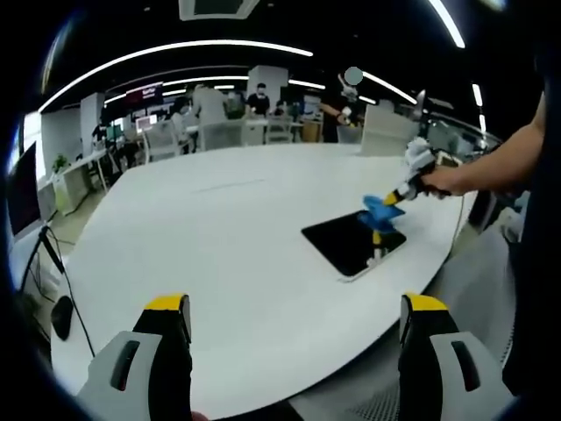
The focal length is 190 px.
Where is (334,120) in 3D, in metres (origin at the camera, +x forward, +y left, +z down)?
(1.558, -0.405, -0.880)

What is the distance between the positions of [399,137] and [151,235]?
172.9cm

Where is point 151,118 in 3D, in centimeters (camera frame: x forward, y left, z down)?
(184.2, 201.6, -137.6)

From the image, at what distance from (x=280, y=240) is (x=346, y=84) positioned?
1795 mm

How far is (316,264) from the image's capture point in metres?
0.34

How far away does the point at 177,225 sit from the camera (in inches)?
15.66

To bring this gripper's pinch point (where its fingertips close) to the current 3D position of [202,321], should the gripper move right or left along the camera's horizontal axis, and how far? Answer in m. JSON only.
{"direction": "left", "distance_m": 0.125}

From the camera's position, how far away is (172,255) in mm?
314

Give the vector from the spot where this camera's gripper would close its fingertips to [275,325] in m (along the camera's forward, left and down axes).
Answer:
(0.102, 0.019, 0.105)

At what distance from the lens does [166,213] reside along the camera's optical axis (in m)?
0.44

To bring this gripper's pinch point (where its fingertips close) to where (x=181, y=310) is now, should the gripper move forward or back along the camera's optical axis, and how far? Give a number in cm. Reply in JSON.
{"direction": "back", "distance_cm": 4.3}

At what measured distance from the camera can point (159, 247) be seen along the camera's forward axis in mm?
327

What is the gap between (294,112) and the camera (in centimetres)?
386.7

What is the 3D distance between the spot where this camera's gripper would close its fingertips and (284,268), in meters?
0.20

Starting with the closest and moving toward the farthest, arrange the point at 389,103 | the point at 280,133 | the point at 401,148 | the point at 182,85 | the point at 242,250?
the point at 242,250
the point at 401,148
the point at 280,133
the point at 182,85
the point at 389,103

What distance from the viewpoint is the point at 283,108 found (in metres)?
3.83

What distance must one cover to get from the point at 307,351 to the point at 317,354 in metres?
0.01

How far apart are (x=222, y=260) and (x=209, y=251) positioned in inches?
1.60

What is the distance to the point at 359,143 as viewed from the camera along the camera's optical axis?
1.65m

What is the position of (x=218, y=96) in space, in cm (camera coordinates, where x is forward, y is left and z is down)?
(193.0, 94.0, -152.3)

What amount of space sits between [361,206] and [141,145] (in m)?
4.54

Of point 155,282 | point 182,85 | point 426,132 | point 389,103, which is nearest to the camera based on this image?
point 155,282

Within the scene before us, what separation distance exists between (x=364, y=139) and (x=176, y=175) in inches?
44.51

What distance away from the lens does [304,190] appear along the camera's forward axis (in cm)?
60.8

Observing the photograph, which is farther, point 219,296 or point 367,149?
point 367,149

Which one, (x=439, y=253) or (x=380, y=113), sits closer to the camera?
(x=439, y=253)
